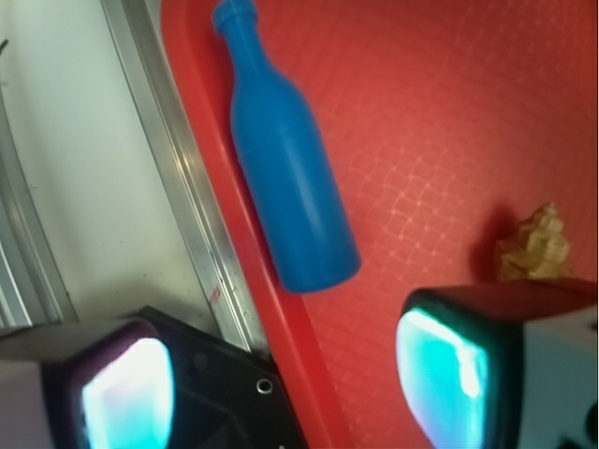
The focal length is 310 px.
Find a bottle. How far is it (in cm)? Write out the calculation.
Pixel: (282, 154)
Edge pixels: (237, 156), (318, 130)
Span in pixels = sqrt((318 - 237)^2 + (156 - 130)^2) = 85 px
Physical span: about 3.2 cm
Distance from the camera = focal length * physical span / span in pixels = 310 * 3.2 / 85 = 11.7 cm
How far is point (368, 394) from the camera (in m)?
0.138
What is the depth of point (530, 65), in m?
0.128
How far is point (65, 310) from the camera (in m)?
0.150
